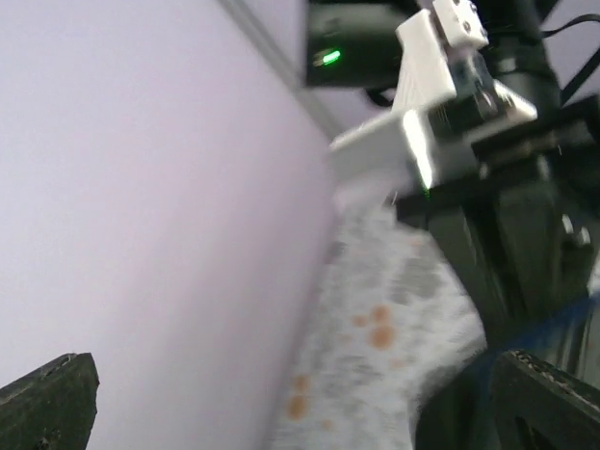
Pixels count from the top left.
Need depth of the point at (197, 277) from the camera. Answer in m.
~0.617 metres
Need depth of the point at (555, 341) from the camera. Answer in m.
~0.145 metres
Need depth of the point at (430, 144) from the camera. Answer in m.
~0.136 metres
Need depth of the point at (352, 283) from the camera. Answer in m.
~0.763 metres
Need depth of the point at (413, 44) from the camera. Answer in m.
~0.140 metres
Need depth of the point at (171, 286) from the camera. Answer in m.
~0.584 metres
